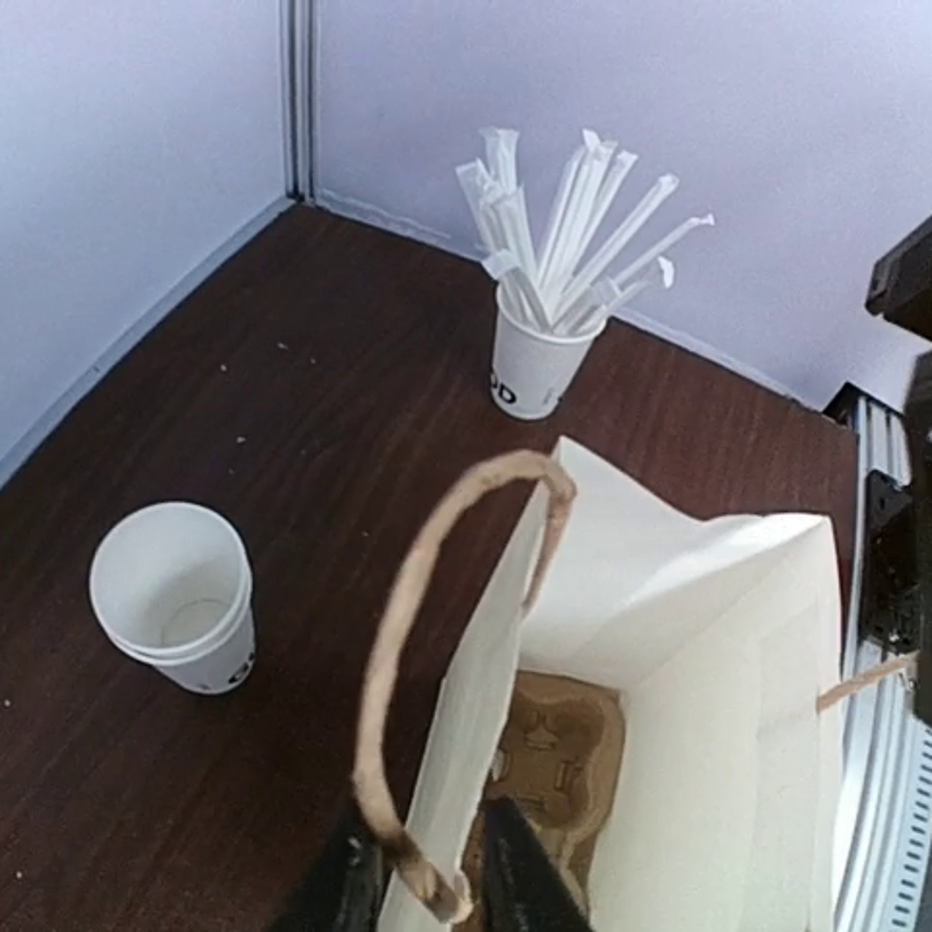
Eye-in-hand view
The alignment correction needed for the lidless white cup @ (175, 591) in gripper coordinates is 0.155m to the left and 0.126m down.
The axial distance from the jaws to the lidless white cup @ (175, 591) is 0.251m.
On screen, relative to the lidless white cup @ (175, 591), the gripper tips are lower.
